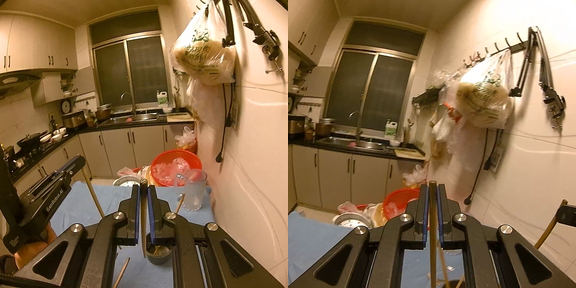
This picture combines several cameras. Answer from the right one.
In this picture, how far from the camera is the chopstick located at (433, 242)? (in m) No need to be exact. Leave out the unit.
0.1
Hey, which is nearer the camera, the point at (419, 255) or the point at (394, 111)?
point at (419, 255)
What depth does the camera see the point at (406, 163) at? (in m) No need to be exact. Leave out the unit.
1.4
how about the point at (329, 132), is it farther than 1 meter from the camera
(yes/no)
yes
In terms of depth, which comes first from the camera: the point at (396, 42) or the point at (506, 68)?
point at (506, 68)
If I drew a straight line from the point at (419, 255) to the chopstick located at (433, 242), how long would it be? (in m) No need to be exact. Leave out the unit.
0.4
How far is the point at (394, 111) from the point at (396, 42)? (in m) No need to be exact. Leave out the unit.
1.1
